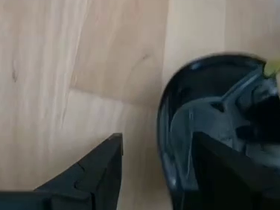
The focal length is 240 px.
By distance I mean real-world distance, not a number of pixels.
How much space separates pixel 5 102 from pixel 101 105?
4.3cm

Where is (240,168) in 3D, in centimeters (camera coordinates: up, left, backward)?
(-1.9, -2.9, -7.2)

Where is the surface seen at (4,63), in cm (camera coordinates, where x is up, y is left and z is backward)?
(1.8, 5.8, -10.2)

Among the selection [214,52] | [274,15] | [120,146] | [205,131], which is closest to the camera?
[120,146]

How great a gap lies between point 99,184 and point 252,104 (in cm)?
9.7

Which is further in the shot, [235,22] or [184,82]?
[235,22]

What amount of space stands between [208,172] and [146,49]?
0.08 meters

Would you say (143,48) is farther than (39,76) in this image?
Yes

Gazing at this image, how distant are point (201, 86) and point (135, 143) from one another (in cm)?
4.4

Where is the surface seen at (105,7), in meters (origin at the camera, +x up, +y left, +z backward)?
(0.054, 0.019, -0.132)

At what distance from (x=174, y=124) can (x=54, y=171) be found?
56 mm

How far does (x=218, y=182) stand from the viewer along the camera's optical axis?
8.1 cm

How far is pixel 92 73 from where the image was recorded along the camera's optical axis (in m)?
0.12

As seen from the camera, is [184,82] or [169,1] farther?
[169,1]

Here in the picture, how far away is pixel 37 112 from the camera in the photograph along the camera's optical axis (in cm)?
10.5

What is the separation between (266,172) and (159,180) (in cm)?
6.7

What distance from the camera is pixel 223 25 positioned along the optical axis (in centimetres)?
17.8

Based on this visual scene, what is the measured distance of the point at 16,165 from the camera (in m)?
0.10

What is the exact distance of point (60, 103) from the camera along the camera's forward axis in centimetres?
11.0

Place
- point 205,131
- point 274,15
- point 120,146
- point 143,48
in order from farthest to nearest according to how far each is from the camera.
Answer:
1. point 274,15
2. point 143,48
3. point 205,131
4. point 120,146

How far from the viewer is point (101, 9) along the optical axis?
0.13 metres

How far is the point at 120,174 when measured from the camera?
95 millimetres

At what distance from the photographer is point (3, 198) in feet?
0.11
